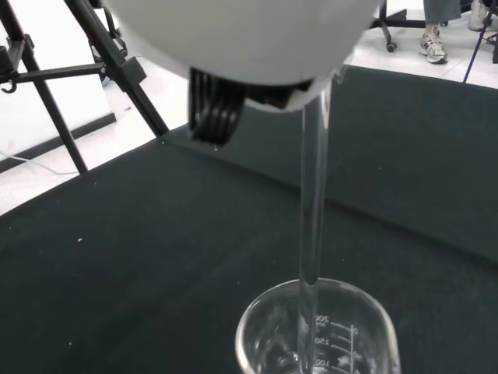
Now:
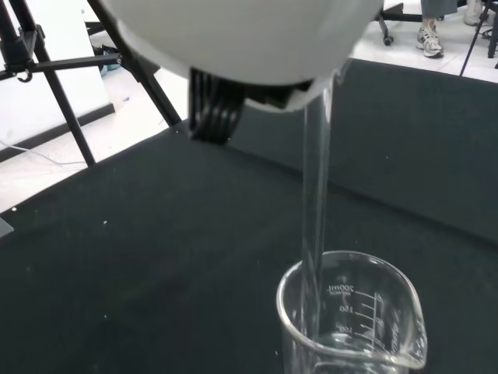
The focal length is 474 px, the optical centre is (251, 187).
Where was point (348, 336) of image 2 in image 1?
[324, 370]
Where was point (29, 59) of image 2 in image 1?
[13, 69]
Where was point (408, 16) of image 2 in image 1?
[412, 22]
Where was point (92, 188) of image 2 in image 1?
[70, 203]
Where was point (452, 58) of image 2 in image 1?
[456, 64]
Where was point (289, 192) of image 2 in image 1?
[275, 205]
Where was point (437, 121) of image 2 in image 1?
[433, 130]
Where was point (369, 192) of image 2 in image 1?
[359, 206]
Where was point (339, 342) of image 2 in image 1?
out of view
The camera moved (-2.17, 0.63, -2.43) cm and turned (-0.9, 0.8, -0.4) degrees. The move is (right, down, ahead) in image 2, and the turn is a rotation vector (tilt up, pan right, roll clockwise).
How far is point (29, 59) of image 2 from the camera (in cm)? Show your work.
Match in image 1: (13, 69)
Lens distortion: small
With the camera's turn undone = (13, 69) rotated by (0.9, -0.8, 0.4) degrees = (5, 58)
Disparity in x = 5 - 29 = -24 px
Pixels from centre = 5 - 251 = -246 px
Depth = (focal length × move right - pixels from centre × move ahead) / disparity = (474 × (-2.17) - (-246) × (-2.43)) / (-24) = (-1028.58 - 597.78) / (-24) = -1626.36 / (-24) = 67.8 cm
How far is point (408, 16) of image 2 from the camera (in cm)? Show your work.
Match in image 1: (412, 22)
Lens distortion: small
With the camera's turn undone = (412, 22) rotated by (0.9, -0.8, 0.4) degrees = (407, 16)
Disparity in x = 407 - 408 = -1 px, too small to triangulate
Estimated depth ≈ 323.9 cm
